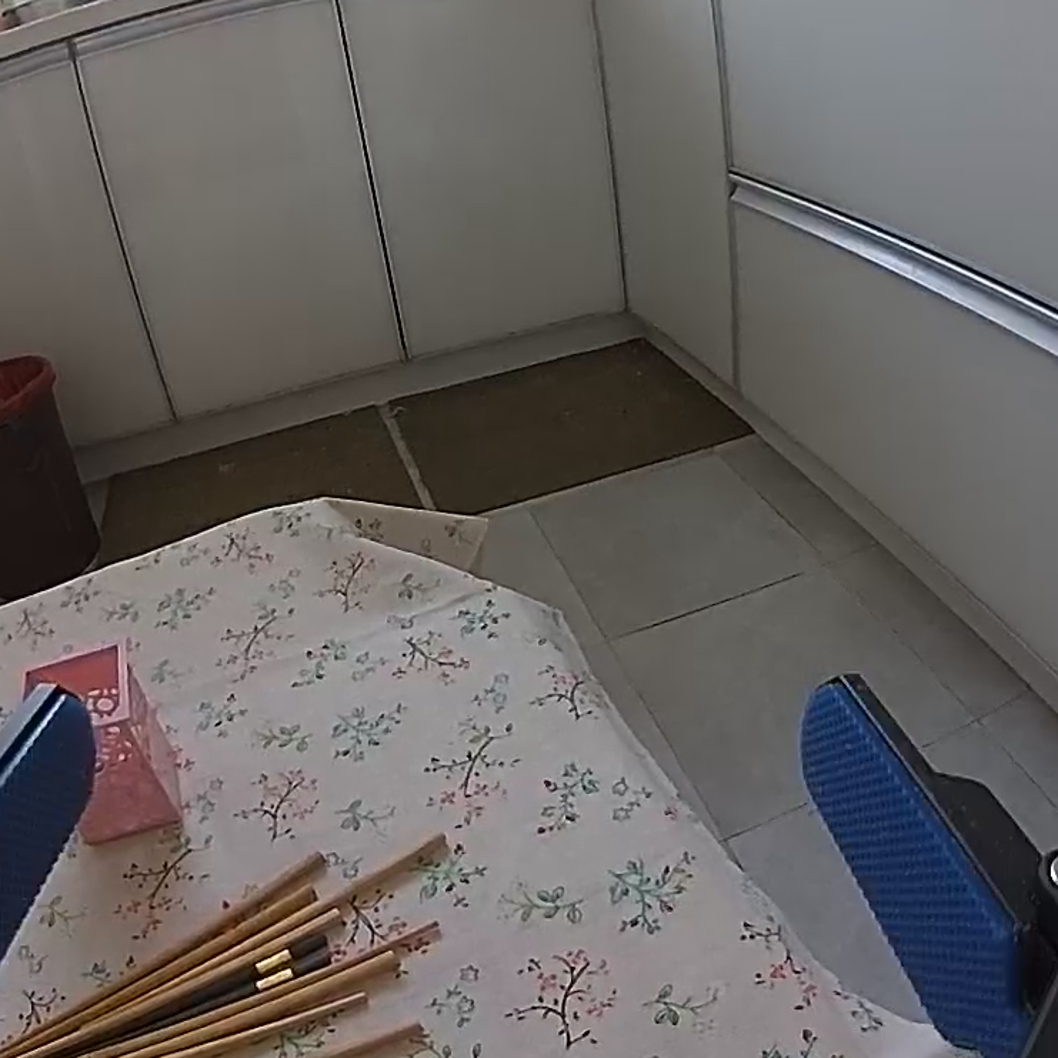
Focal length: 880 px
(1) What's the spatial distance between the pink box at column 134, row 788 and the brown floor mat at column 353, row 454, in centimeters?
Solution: 95.7 cm
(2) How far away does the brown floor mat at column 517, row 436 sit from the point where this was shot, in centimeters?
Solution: 139.1 cm
